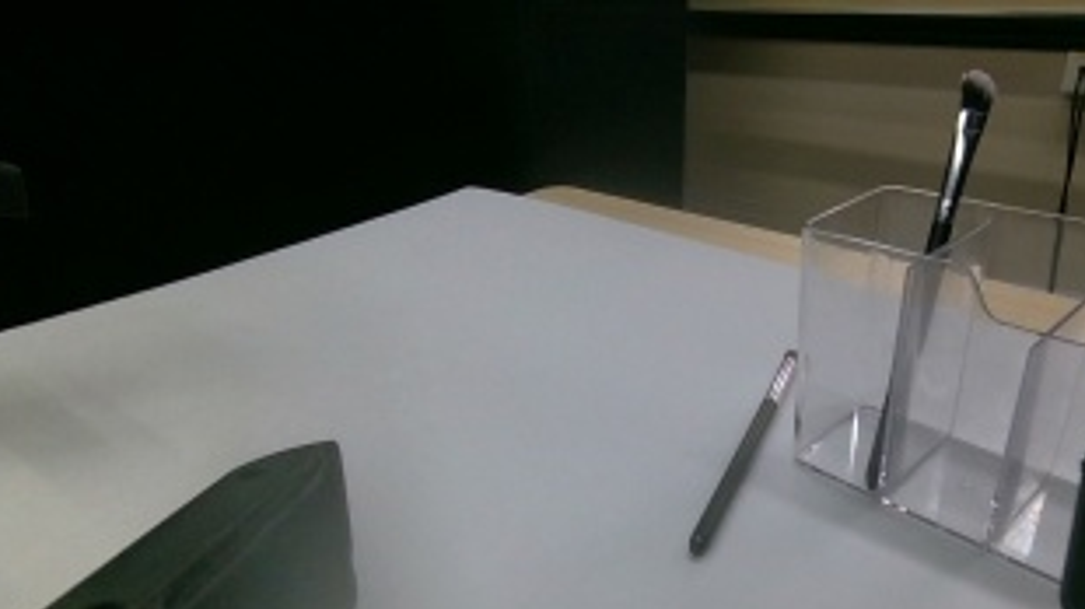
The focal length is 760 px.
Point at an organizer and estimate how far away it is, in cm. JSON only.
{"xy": [1020, 344], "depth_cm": 22.4}
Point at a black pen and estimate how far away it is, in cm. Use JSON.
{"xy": [750, 442], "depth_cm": 32.3}
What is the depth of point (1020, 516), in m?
0.250
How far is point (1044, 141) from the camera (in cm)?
131.1
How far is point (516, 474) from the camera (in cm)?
32.1
